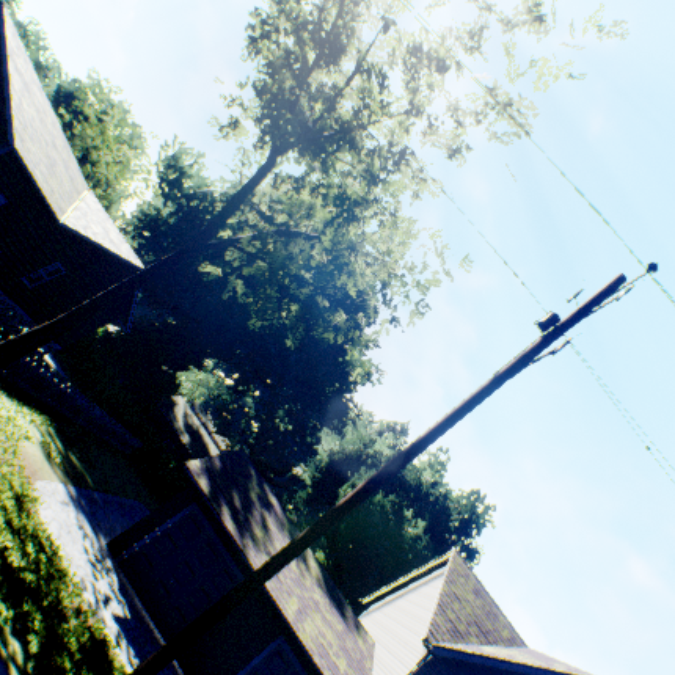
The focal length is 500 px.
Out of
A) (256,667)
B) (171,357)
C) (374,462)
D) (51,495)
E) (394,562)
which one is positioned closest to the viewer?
(51,495)

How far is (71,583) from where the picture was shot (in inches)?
515

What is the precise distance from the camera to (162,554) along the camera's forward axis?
18348 millimetres

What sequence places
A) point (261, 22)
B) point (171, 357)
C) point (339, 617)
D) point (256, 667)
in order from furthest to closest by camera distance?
point (171, 357)
point (339, 617)
point (256, 667)
point (261, 22)

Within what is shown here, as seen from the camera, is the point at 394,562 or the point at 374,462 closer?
the point at 394,562

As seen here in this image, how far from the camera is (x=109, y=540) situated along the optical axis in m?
18.9

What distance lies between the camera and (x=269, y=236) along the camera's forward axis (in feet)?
55.2

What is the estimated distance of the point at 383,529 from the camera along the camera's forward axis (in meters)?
49.0

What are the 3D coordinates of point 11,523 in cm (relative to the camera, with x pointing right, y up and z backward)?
(-714, -409, -1193)

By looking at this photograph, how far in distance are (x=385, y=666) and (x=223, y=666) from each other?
6486mm

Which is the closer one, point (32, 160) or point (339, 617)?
point (32, 160)

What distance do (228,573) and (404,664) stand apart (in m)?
7.42

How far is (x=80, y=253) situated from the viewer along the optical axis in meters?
23.9

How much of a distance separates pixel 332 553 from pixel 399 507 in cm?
896

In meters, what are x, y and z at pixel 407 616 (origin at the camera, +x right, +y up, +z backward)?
(3.26, -12.56, -22.92)

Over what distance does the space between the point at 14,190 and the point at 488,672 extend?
26744 mm

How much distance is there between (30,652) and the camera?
9427 millimetres

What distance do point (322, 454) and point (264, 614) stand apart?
4008 centimetres

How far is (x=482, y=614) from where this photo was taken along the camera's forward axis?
74.0 feet

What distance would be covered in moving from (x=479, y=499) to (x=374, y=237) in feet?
160

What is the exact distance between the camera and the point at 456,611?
21.0 metres

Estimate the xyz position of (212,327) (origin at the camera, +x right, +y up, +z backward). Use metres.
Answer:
(-10.05, 0.93, -42.32)

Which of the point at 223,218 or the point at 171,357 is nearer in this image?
the point at 223,218
